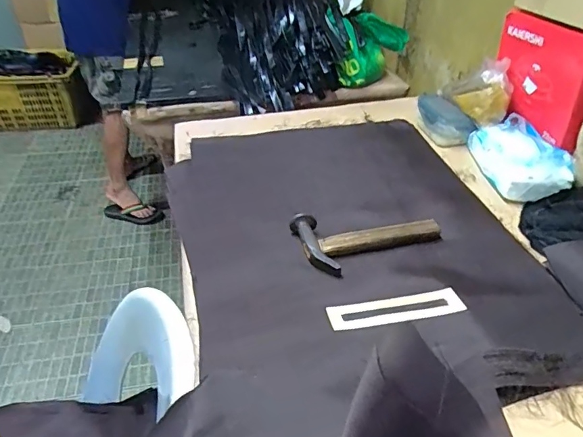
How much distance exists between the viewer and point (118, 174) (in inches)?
82.11

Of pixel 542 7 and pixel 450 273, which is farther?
pixel 542 7

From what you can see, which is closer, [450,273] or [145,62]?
[450,273]

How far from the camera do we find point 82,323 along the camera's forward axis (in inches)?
65.26

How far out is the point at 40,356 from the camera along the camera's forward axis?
4.992ft

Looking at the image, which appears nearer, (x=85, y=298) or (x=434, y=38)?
(x=434, y=38)

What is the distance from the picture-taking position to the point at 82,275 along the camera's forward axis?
183.6cm

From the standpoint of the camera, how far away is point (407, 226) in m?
0.684

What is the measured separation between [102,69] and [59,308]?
96.1 cm

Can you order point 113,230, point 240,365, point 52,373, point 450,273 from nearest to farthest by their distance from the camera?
1. point 240,365
2. point 450,273
3. point 52,373
4. point 113,230

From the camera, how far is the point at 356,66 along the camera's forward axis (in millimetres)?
1259

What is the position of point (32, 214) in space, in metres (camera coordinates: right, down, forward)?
(-1.168, -0.020, 2.124)

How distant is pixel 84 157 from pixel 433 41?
2.054m

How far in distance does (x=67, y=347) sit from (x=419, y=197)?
136.3 centimetres

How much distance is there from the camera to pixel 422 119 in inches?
37.86

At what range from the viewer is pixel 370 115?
105.3 cm

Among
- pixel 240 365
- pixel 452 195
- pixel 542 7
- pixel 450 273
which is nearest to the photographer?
pixel 240 365

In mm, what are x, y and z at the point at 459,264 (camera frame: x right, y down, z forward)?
(227, 62, 632)

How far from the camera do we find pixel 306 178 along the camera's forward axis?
2.593 ft

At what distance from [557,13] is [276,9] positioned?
2.338 feet

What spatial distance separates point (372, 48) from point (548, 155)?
0.663m

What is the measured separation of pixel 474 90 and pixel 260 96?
21.60 inches

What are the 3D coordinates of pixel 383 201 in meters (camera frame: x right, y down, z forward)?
(0.148, -0.028, 0.753)
